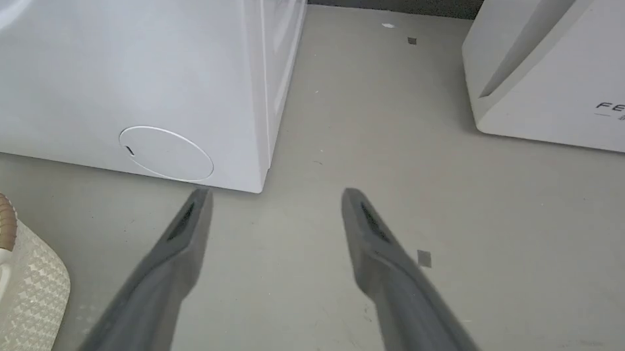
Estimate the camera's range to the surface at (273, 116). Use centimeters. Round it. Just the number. 42
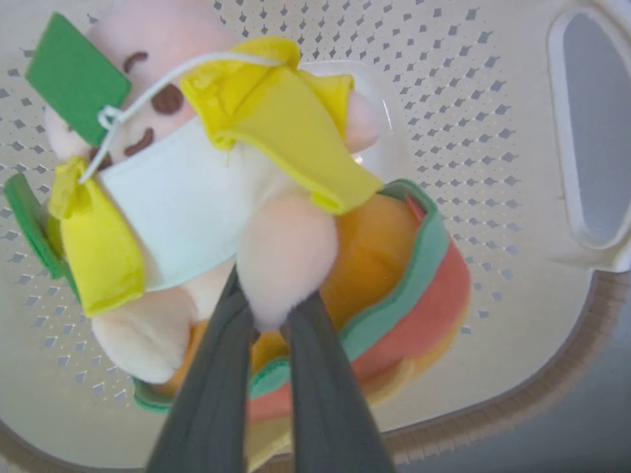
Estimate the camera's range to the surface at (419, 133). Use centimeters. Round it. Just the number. 26
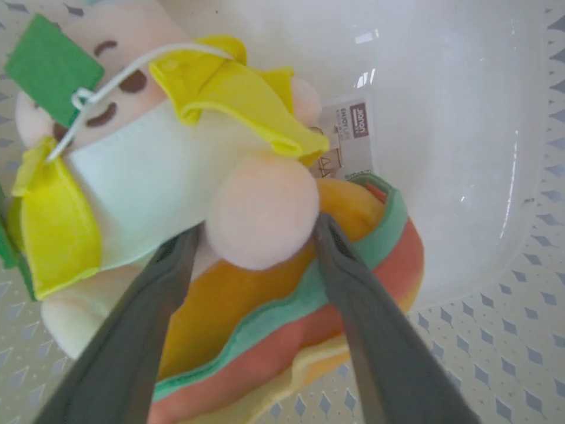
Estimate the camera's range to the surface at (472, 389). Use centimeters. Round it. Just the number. 14
